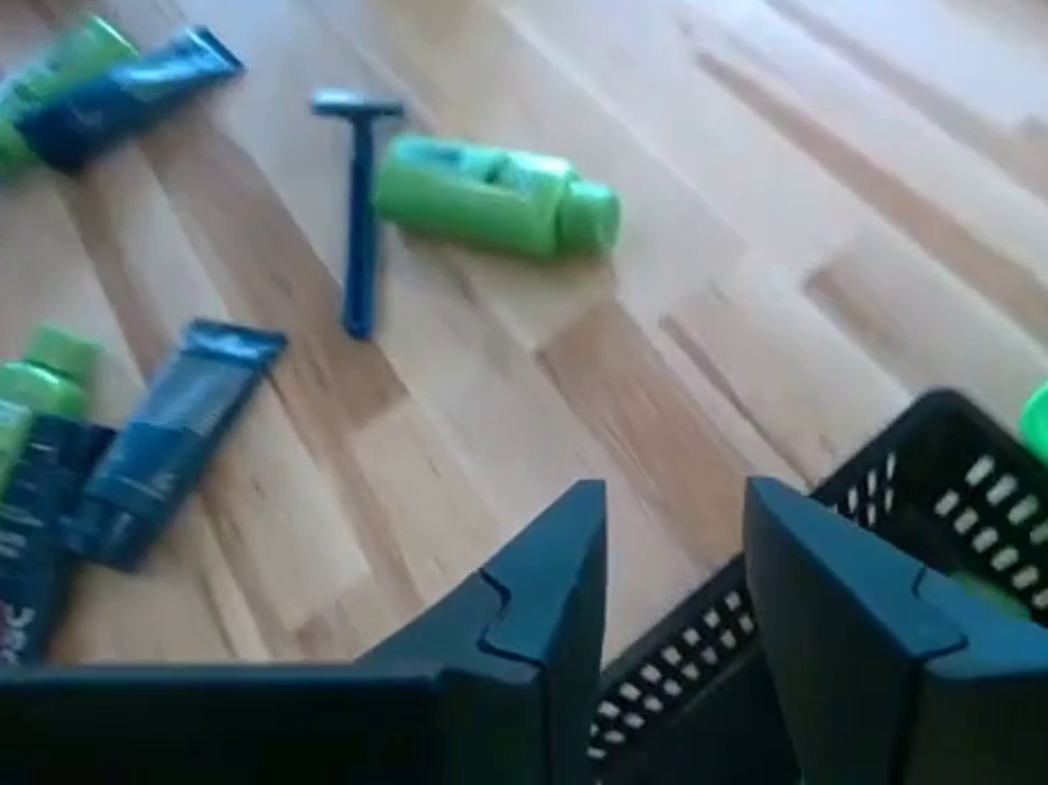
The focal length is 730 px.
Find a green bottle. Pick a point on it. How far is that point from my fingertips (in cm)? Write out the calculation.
Where the fingertips would meet: at (688, 500), depth ≈ 10.9 cm
Green bottle: at (508, 200), depth ≈ 26.8 cm
Ahead = object depth - fingertip depth = 26.8 - 10.9 = 15.9 cm
Right of the fingertips ≈ -5.0 cm
Down from the fingertips ≈ -8.3 cm
Distance = √(ahead² + right² + down²) = √(15.9² + (-5.0)² + (-8.3)²) = 18.6 cm
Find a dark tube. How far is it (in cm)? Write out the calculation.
Location: (121, 102)
Opposite edges: (34, 153), (221, 43)
Size in pixels = √((221 - 34)² + (153 - 43)²) = 217 px
Actual size ≈ 10.2 cm
Depth = focal length · actual size / size in pixels = 730 · 10.2 / 217 = 34.3 cm
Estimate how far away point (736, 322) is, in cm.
26.0
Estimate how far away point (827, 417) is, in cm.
24.1
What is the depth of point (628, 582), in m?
0.231
